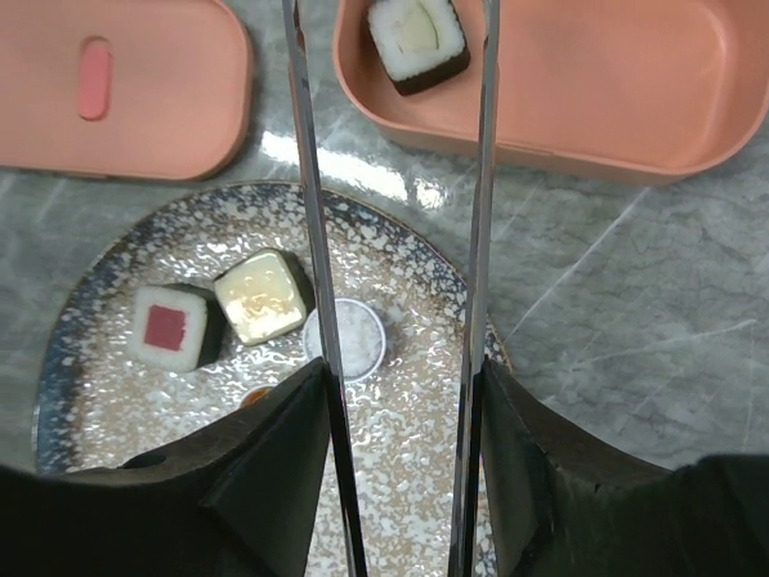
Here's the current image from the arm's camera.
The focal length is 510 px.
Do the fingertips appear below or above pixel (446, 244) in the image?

Below

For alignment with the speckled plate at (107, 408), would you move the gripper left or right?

Left

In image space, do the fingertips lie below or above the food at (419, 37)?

Below

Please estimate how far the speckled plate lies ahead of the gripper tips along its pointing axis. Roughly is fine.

6 cm

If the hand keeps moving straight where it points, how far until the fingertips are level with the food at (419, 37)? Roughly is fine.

17 cm

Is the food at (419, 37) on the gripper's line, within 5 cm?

Yes

